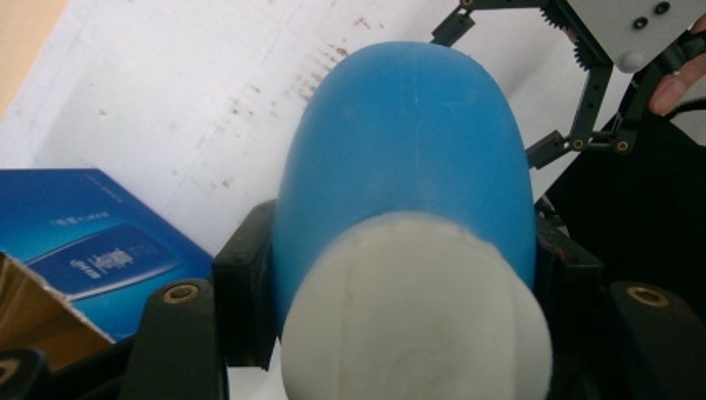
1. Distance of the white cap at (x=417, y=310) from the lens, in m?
0.057 meters
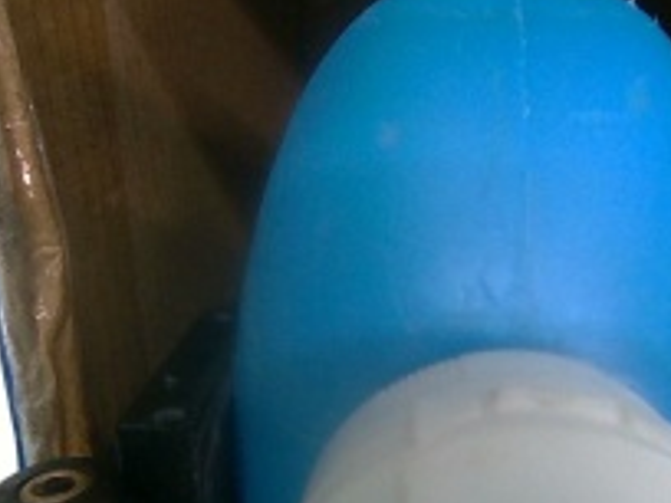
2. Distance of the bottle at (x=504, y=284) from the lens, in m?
0.070 meters
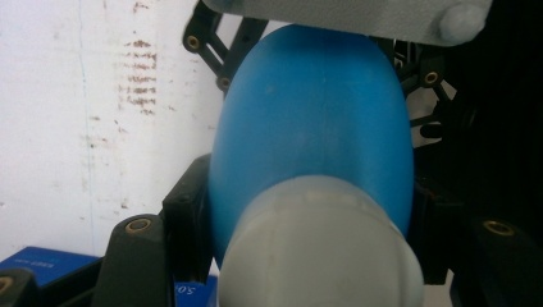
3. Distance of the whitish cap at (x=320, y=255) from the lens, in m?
0.055 meters
